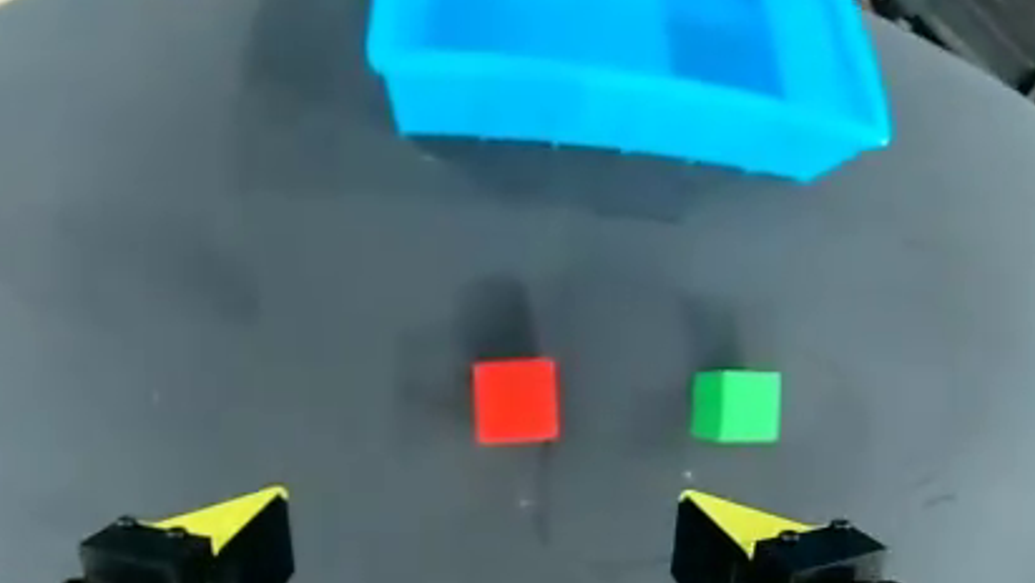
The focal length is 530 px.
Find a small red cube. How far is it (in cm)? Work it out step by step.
Pixel: (518, 393)
Opposite edges: (513, 359), (518, 444)
Apparent size = √((518 − 513)² + (444 − 359)²) = 85 px
Physical size ≈ 3.3 cm
Depth = focal length × physical size / apparent size = 530 × 3.3 / 85 = 20.6 cm
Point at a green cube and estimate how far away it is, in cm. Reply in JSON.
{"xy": [737, 405], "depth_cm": 20.2}
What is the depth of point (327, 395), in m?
0.220
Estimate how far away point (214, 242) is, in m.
0.226
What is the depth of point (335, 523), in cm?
21.3
